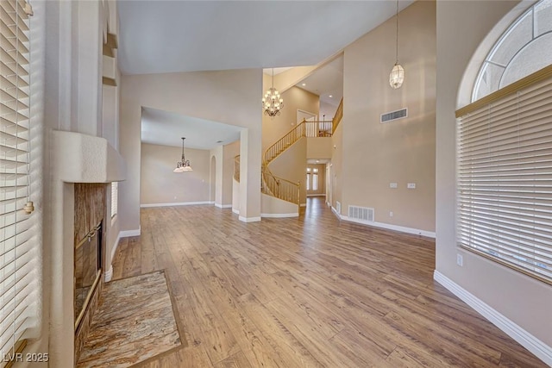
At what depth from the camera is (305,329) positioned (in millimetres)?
1817

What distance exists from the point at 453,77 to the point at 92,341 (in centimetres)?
452

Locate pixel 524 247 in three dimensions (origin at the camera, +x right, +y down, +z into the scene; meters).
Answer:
(2.12, 0.54, 1.75)

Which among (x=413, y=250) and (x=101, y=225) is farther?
(x=413, y=250)

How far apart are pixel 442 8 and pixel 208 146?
8.73m

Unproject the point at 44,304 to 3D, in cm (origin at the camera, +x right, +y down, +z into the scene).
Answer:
(-111, 58, 98)

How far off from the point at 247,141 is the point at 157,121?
251 centimetres

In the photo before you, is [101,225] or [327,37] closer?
[101,225]

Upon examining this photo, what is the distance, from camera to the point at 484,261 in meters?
2.05

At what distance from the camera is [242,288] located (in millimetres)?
2521

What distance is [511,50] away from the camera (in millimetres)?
2121

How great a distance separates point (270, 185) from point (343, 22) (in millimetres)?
5595

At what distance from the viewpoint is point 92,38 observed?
122cm

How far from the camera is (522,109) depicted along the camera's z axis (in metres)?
1.80

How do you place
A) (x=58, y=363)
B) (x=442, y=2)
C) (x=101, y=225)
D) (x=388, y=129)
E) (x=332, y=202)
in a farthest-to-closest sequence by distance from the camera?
(x=332, y=202) > (x=388, y=129) > (x=442, y=2) > (x=101, y=225) > (x=58, y=363)

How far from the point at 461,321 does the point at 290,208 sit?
5.82 m

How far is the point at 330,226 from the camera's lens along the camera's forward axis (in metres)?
6.02

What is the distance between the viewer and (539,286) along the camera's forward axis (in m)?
1.58

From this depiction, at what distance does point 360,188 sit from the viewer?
6.43 meters

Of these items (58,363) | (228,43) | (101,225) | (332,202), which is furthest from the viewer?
(332,202)

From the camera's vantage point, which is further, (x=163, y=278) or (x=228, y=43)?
(x=228, y=43)

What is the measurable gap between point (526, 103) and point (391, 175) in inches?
161

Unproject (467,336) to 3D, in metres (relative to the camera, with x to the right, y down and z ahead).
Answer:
(1.65, 1.31, 1.77)
